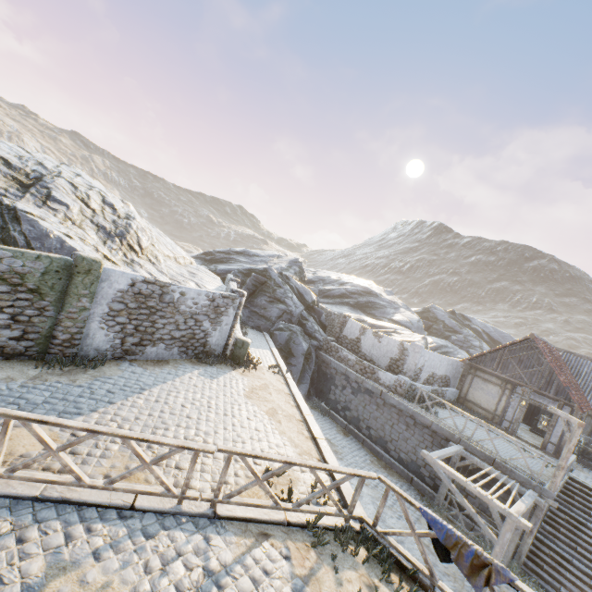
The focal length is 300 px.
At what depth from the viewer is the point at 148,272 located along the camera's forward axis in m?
15.2

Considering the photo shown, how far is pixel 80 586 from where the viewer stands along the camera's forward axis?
380 cm

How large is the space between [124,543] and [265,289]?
63.5 feet

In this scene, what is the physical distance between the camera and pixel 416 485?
1462cm

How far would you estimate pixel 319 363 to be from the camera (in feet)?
71.2

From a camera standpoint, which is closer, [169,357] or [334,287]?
[169,357]

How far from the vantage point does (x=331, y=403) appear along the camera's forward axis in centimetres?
1977

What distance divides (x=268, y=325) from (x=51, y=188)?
46.4 ft

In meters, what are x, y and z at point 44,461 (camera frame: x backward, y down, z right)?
(-5.38, 3.00, -4.56)

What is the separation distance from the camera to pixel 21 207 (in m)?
9.92

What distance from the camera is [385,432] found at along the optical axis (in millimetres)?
16750

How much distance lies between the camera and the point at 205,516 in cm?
536

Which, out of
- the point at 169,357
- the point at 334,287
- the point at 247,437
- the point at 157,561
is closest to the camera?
the point at 157,561

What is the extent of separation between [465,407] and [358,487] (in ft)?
54.4

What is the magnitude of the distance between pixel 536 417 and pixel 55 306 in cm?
2723

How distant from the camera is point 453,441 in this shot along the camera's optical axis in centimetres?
1426

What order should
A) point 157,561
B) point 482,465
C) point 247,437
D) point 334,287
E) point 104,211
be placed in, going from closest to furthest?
point 157,561 < point 247,437 < point 482,465 < point 104,211 < point 334,287

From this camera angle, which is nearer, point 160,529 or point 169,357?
point 160,529

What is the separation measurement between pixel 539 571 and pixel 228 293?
16.3 metres

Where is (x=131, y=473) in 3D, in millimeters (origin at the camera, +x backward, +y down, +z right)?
(-5102, 3053, -2830)

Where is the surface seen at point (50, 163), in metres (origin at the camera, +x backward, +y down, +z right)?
(-17.58, -7.88, -14.58)

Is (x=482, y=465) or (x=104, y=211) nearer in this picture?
(x=482, y=465)

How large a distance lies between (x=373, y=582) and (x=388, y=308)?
3015cm
